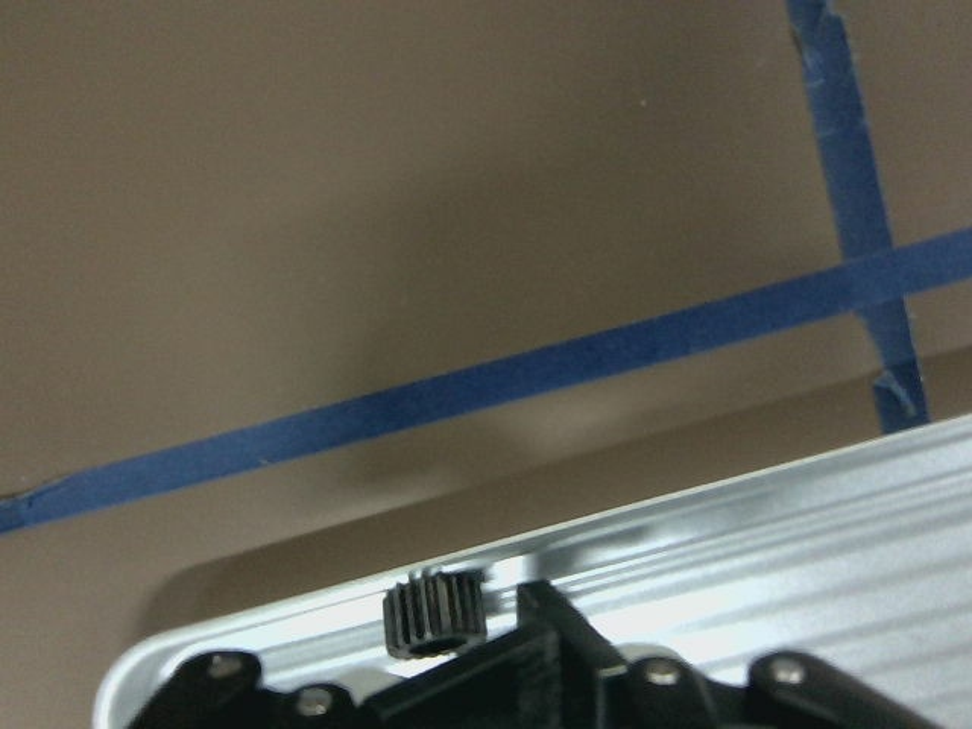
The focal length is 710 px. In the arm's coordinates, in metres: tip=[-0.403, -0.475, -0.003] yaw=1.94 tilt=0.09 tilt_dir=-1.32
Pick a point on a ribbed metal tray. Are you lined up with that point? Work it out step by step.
Ribbed metal tray: at (836, 555)
Going straight down, the gripper lands at: (541, 613)
Gap right in the image ≈ 0.063 m
Gap up in the image ≈ 0.016 m
Image right, in the arm's axes = (cos(yaw), sin(yaw)) = (cos(1.94), sin(1.94)) = (-0.361, 0.933)
Image up, in the arm's axes = (-sin(yaw), cos(yaw)) = (-0.933, -0.361)
Move = gap right * image right + gap up * image up = 0.063 * (-0.361, 0.933) + 0.016 * (-0.933, -0.361) = (-0.038, 0.053) m
New position = tip + move = (-0.403, -0.475) + (-0.038, 0.053) = (-0.441, -0.422) m
Length of the move = sqrt((-0.038)^2 + 0.053^2) = 0.065 m
Lined up (within 0.02 m)? 0.065 >= 0.02, so no
